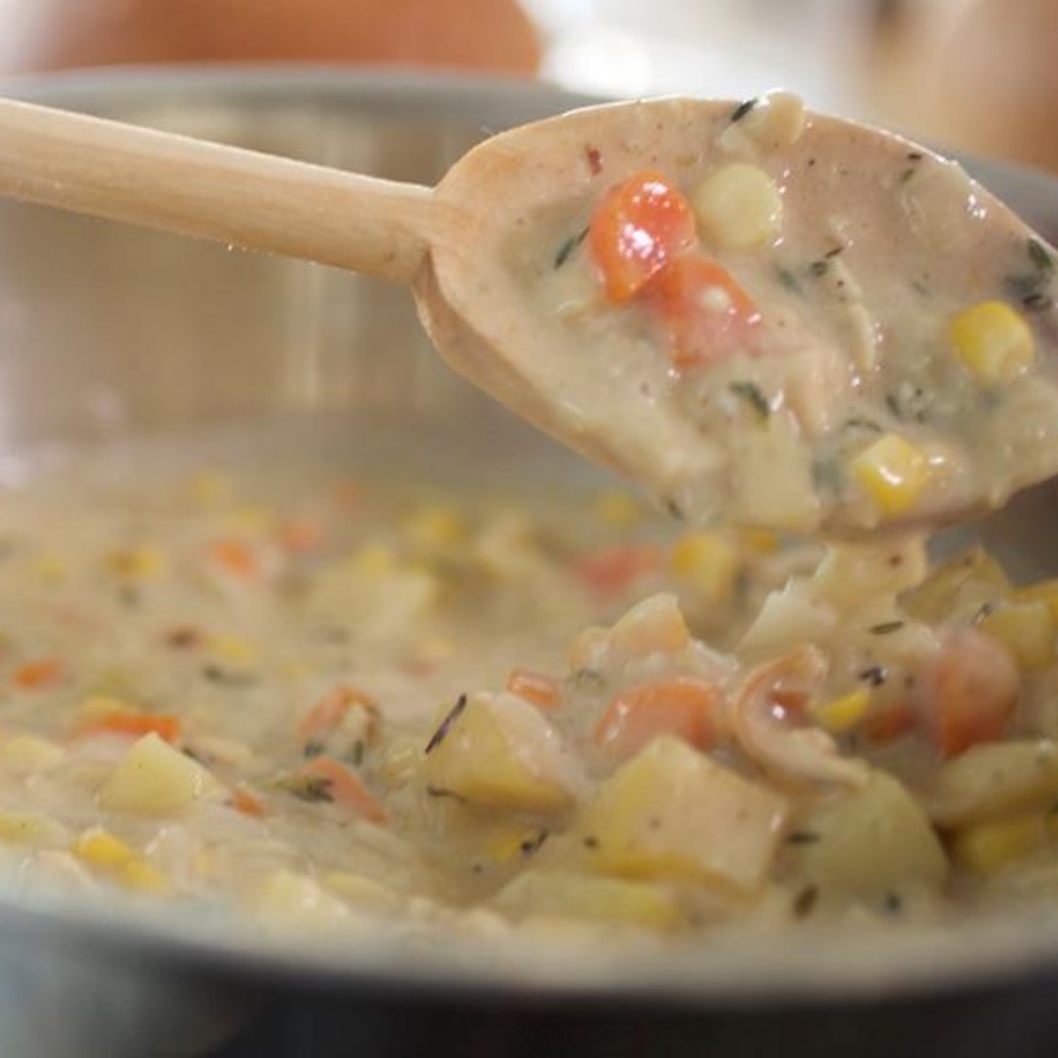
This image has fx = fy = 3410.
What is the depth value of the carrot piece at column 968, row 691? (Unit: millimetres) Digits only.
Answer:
428
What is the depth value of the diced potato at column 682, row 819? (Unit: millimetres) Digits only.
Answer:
407
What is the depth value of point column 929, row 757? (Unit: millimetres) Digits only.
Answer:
430
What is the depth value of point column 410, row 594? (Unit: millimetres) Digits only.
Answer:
539
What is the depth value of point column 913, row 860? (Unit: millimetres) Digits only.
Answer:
409
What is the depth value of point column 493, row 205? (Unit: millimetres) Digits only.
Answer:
443
